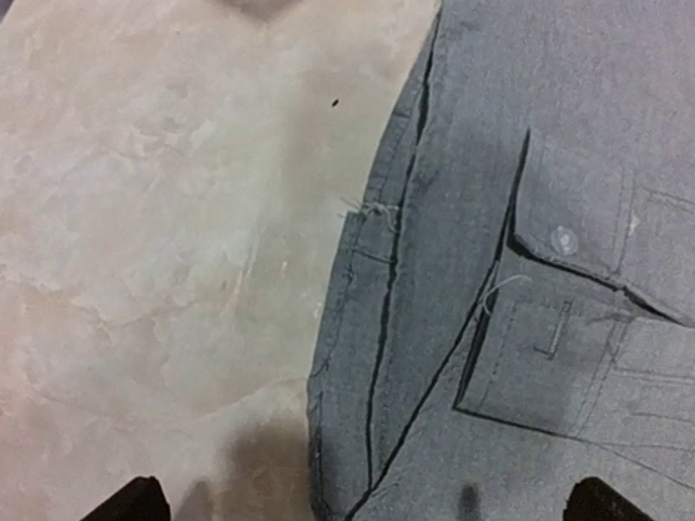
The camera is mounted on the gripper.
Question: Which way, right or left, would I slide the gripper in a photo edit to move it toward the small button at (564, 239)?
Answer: Right.

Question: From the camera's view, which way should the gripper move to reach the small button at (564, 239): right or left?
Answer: Right.

